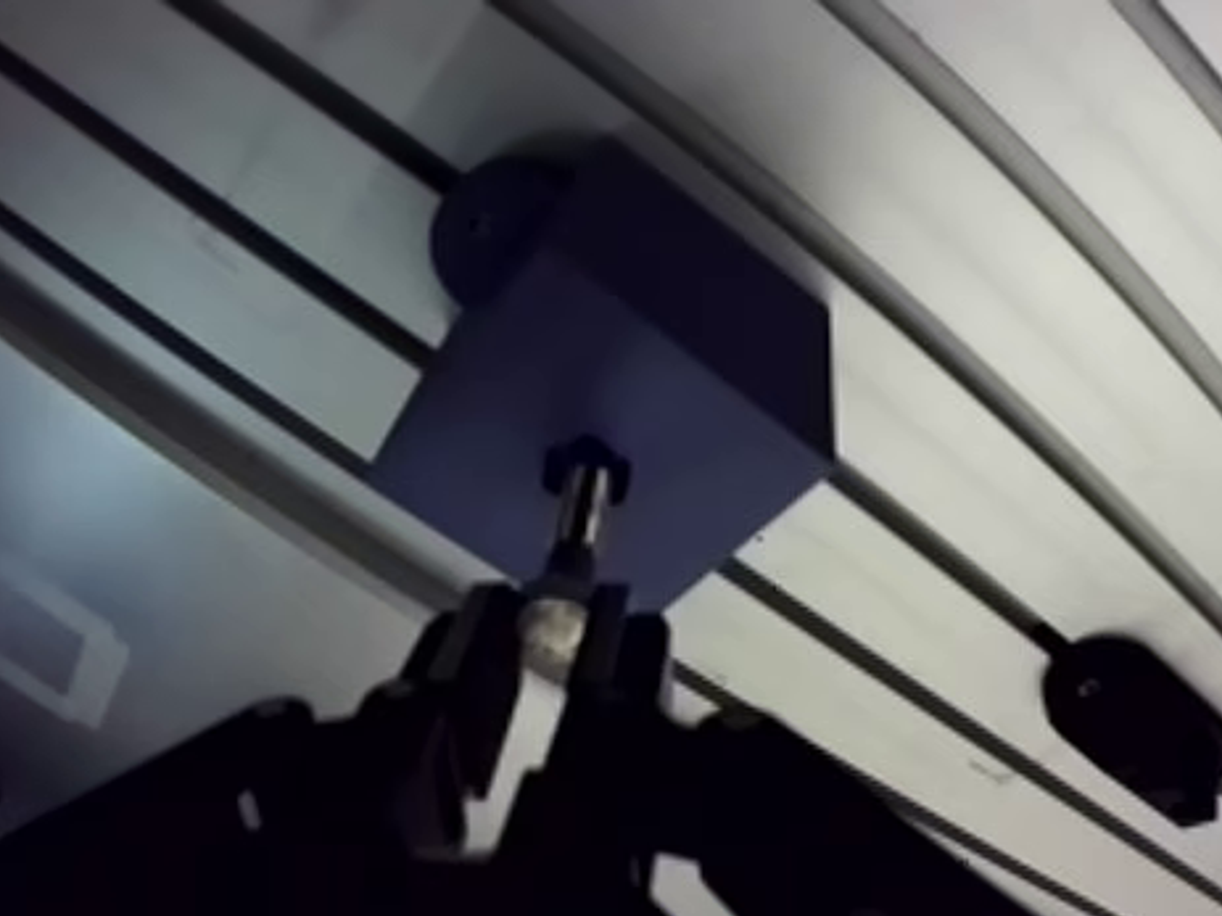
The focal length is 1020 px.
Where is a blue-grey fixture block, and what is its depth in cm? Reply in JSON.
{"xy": [642, 339], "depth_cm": 19.1}
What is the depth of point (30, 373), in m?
0.270
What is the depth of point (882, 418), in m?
0.283
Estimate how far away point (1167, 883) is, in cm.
43.8
